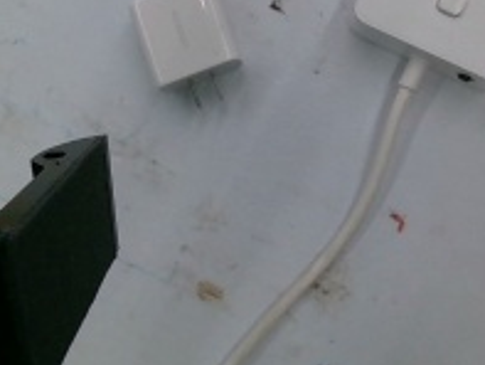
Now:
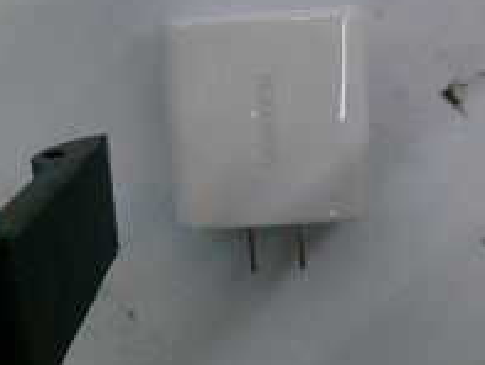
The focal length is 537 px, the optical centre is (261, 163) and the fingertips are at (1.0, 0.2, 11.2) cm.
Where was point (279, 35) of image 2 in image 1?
out of view
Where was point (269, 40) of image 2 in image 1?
out of view
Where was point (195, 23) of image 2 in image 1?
[141, 0]
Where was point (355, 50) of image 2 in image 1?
out of view
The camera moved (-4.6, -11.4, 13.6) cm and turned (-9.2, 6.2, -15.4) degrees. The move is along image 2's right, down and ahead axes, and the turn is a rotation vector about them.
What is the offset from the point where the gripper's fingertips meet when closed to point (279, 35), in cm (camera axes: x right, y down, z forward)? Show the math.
In image 1: out of view, so can't triangulate
Depth by eye ≈ 11.8 cm
Right of the camera = (x - centre x) × depth / focal length = (279 - 261) × 11.8 / 537 = 0.4 cm
Down from the camera = (y - centre y) × depth / focal length = (35 - 163) × 11.8 / 537 = -2.8 cm
Offset = (right, down, depth) - fingertips = (0.4, -2.8, 11.8) - (1.0, 0.2, 11.2) = (-0.6, -3.0, 0.6) cm
Between the fingers? no
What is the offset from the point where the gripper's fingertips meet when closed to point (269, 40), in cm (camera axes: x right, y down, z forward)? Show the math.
In image 1: out of view, so can't triangulate
Depth by eye ≈ 11.8 cm
Right of the camera = (x - centre x) × depth / focal length = (269 - 261) × 11.8 / 537 = 0.2 cm
Down from the camera = (y - centre y) × depth / focal length = (40 - 163) × 11.8 / 537 = -2.7 cm
Offset = (right, down, depth) - fingertips = (0.2, -2.7, 11.8) - (1.0, 0.2, 11.2) = (-0.8, -2.9, 0.6) cm
Between the fingers? no
